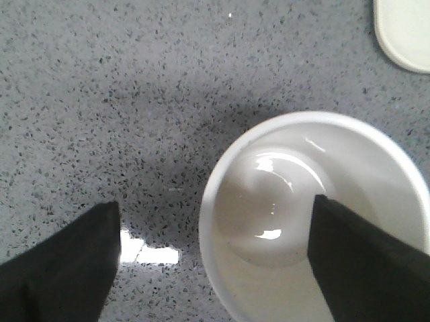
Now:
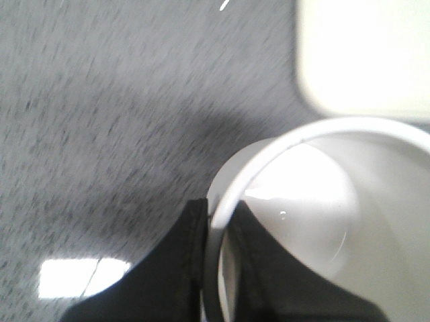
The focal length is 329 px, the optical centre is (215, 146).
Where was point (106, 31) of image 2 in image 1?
out of view
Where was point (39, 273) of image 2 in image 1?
hidden
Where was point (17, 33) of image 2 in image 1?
out of view
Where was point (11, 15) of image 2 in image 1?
out of view
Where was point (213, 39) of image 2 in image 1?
out of view
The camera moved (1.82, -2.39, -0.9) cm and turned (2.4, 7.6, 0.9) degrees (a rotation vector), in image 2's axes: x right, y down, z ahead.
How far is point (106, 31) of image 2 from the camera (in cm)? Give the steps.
Same point in image 1: out of view, so can't triangulate
Depth by eye ~ 23.7 cm
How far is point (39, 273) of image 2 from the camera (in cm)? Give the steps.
Same point in image 1: hidden, so can't triangulate
Depth by eye ~ 20.7 cm
